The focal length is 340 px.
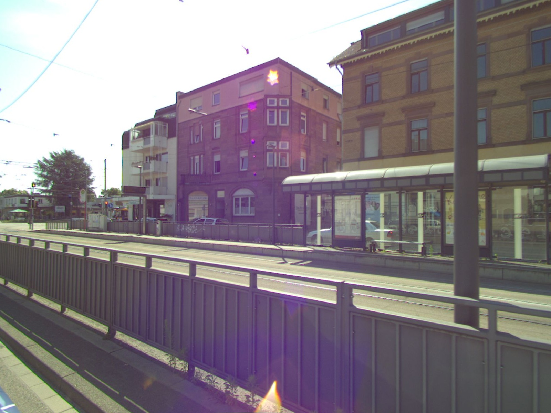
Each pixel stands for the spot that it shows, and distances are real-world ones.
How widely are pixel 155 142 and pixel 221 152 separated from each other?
30.9ft

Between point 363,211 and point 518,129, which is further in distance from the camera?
point 518,129

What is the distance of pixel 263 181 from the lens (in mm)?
29261

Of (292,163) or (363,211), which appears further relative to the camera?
(292,163)

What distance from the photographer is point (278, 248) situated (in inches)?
538

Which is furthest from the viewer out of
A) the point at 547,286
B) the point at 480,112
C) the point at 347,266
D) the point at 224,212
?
the point at 224,212

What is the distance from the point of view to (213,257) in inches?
523

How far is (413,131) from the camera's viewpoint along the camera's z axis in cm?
2279

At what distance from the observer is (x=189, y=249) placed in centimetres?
1660

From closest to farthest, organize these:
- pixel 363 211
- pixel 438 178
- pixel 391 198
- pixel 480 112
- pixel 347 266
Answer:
pixel 480 112, pixel 438 178, pixel 347 266, pixel 363 211, pixel 391 198

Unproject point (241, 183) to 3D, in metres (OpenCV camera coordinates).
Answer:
(-3.16, -2.04, 31.09)

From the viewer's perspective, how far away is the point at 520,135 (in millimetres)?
19024

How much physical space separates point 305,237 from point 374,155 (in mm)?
11104

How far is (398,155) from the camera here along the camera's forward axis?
22755mm

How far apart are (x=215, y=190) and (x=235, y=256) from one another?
20141 millimetres

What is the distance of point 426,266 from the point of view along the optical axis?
33.7 ft

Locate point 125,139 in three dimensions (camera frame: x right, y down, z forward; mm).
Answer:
(-19869, -8569, 44078)

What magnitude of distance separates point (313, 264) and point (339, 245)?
3.02m

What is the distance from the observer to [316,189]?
13083 millimetres

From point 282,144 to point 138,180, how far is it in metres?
21.6

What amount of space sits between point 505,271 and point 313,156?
24.9m

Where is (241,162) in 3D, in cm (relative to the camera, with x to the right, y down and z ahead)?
(-320, -396, 3164)

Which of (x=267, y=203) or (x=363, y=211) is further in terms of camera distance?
(x=267, y=203)
